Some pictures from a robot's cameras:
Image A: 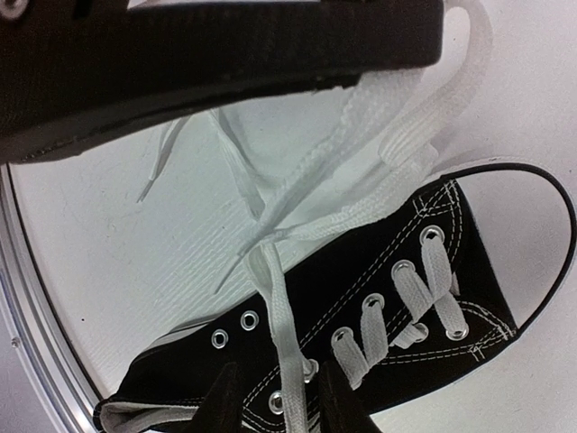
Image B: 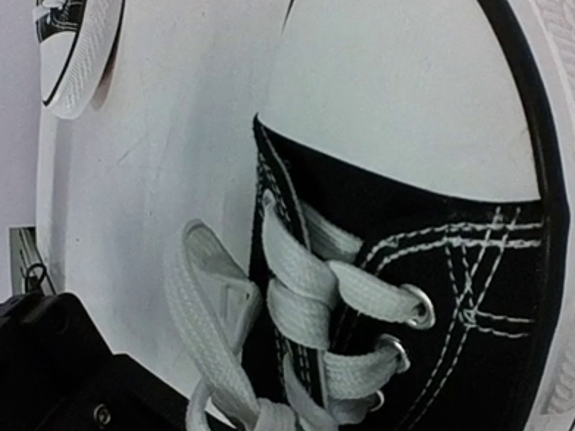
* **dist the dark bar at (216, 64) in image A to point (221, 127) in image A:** 0.158 metres
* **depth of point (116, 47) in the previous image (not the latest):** 0.024 metres
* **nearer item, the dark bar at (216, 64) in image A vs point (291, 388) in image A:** The dark bar at (216, 64) in image A
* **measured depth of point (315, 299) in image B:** 0.099 metres
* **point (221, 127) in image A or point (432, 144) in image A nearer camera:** Point (432, 144) in image A
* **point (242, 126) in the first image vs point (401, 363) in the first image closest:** Point (401, 363) in the first image
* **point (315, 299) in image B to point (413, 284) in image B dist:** 0.022 metres
